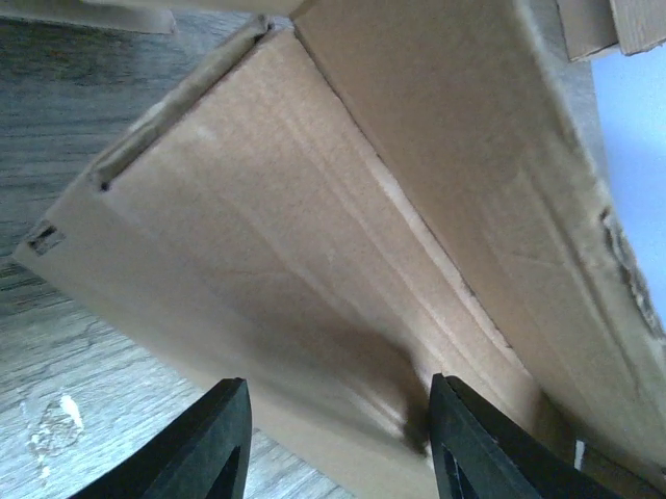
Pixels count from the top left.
Input: How far back from the lens is the point at (485, 402) (millimetres)?
Output: The point at (485, 402) has a depth from the camera of 77 mm.
Input: Could you figure out which of the point at (127, 178) and the point at (338, 214) is farther away?
Output: Between the point at (127, 178) and the point at (338, 214), the more distant from the lens is the point at (338, 214).
Input: Who's farther from the camera here, the point at (350, 438) or the point at (439, 227)?
Output: Seen from the camera, of the point at (350, 438) and the point at (439, 227) the further one is the point at (350, 438).
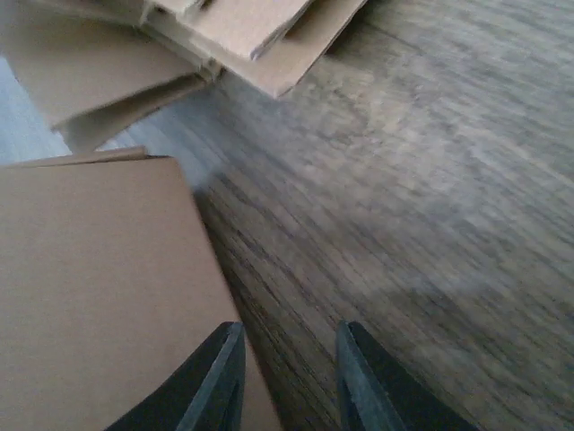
Input: How far back from the lens is the point at (298, 115) (millimetres)?
Output: The point at (298, 115) has a depth from the camera of 113 mm.
Input: Could you figure out which of the point at (148, 40) and the point at (529, 74) is farther away?
Output: Between the point at (148, 40) and the point at (529, 74), the more distant from the lens is the point at (148, 40).
Input: Who's farther from the camera here, the point at (368, 70) or the point at (256, 314)?
Output: Seen from the camera, of the point at (368, 70) and the point at (256, 314) the further one is the point at (256, 314).
